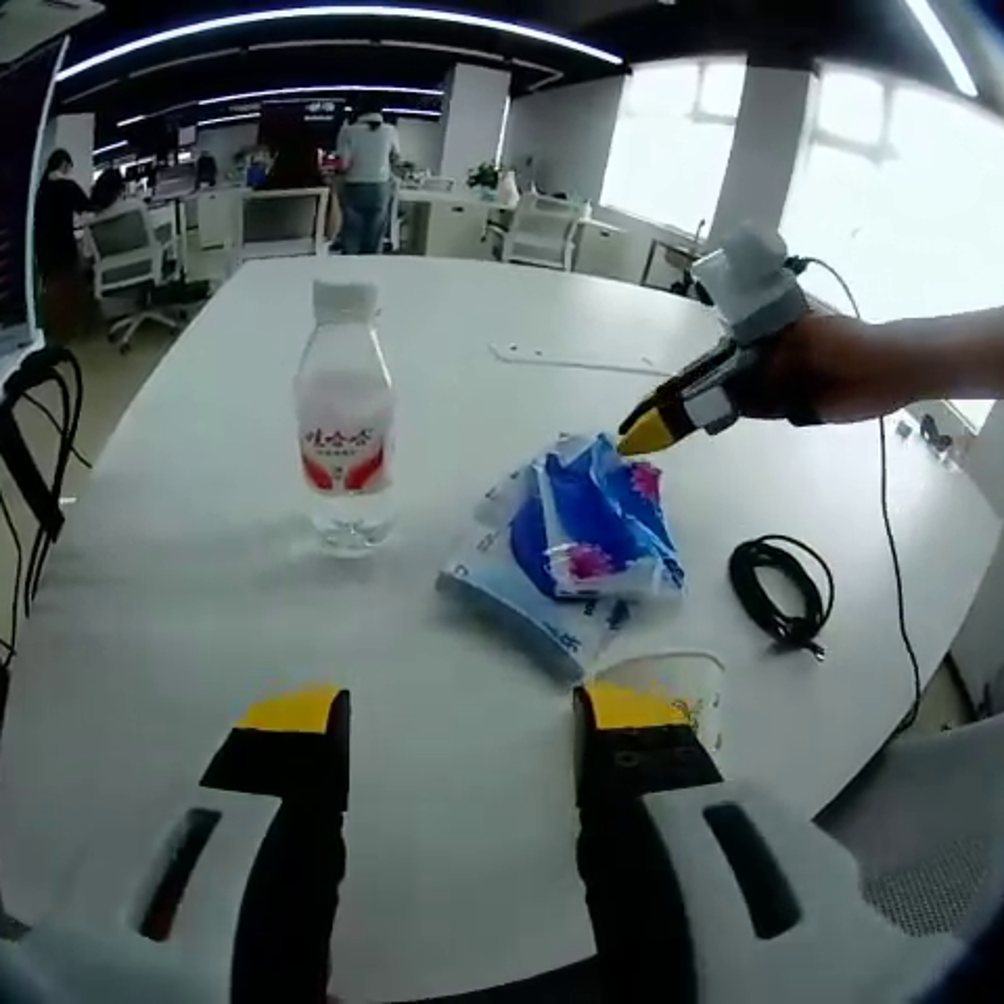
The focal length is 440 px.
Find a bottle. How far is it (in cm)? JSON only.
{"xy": [346, 388], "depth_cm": 20.0}
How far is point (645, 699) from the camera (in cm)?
9.6
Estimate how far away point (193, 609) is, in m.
0.232
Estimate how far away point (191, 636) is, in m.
0.218
